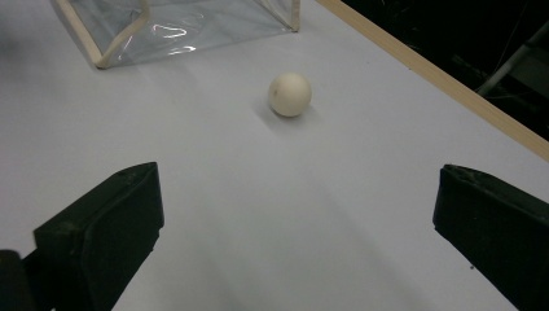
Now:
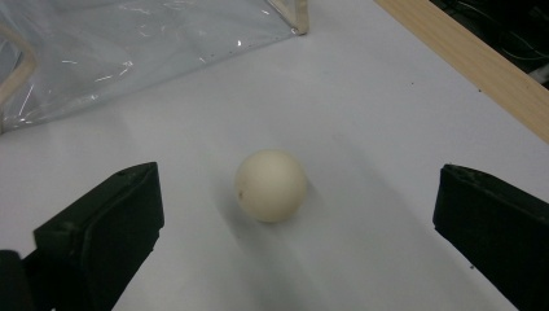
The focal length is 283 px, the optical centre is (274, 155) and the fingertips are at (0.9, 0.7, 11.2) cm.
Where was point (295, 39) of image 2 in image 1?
[291, 34]
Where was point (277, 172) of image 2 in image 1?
[297, 81]
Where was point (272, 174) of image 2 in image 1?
[294, 81]
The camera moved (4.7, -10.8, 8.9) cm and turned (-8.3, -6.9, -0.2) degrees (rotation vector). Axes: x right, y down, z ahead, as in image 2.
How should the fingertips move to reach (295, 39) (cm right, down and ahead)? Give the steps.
Match in image 1: (291, 34)
Lens distortion: small
Corrected for the turn = (291, 34) rotated by (8.3, 6.9, 0.2) degrees = (329, -20)
Disparity in y = -20 − 39 = -59 px
Pixels from centre = -20 − 155 = -175 px
Depth = (focal length × move down − pixels from centre × move ahead) / disparity = (283 × (-10.8) − (-175) × 8.9) / (-59) = (-3056.4 − (-1557.5)) / (-59) = -1498.9 / (-59) = 25.4 cm
Right of the camera = (x − centre x) × depth / focal length = (295 − 274) × 25.4 / 283 = 1.9 cm
Down from the camera = (y − centre y) × depth / focal length = (39 − 155) × 25.4 / 283 = -10.4 cm
From the fingertips = (right, down, depth) − fingertips = (1.9, -10.4, 25.4) − (0.9, 0.7, 11.2) = (1.0, -11.1, 14.2) cm
Between the fingers? no
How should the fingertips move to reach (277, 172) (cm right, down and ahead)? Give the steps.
Match in image 1: (297, 81)
Lens distortion: small
Corrected for the turn = (297, 81) rotated by (8.3, 6.9, 0.2) degrees = (334, 33)
Disparity in y = 33 − 172 = -139 px
Pixels from centre = 33 − 155 = -122 px
Depth = (focal length × move down − pixels from centre × move ahead) / disparity = (283 × (-10.8) − (-122) × 8.9) / (-139) = (-3056.4 − (-1085.8)) / (-139) = -1970.6 / (-139) = 14.2 cm
Right of the camera = (x − centre x) × depth / focal length = (277 − 274) × 14.2 / 283 = 0.2 cm
Down from the camera = (y − centre y) × depth / focal length = (172 − 155) × 14.2 / 283 = 0.9 cm
From the fingertips = (right, down, depth) − fingertips = (0.2, 0.9, 14.2) − (0.9, 0.7, 11.2) = (-0.7, 0.2, 3.0) cm
Between the fingers? no
